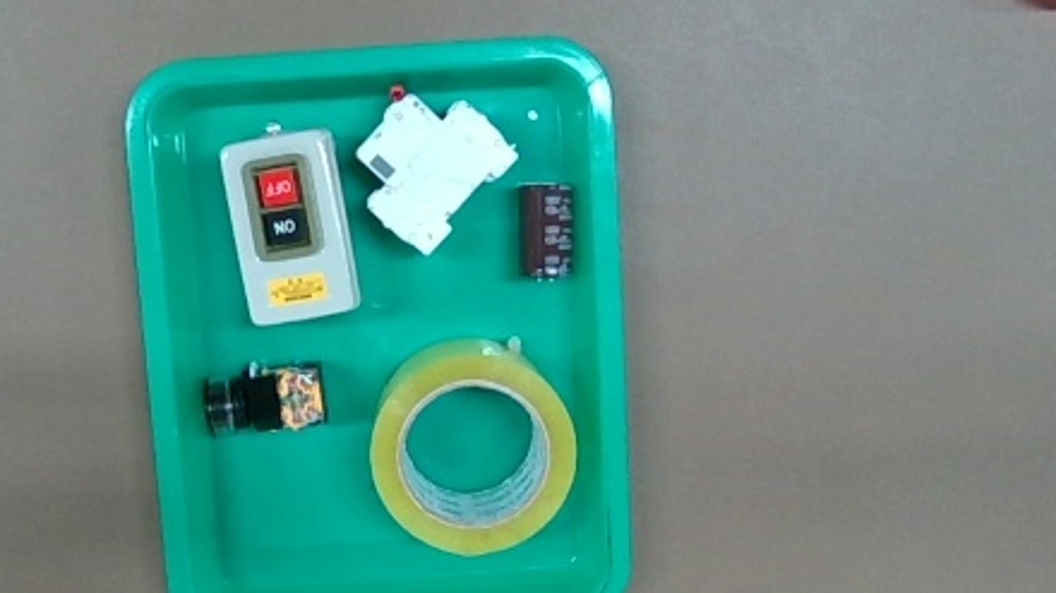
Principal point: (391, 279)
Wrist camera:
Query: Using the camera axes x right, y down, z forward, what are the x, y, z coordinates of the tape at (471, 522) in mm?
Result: [44, 132, 507]
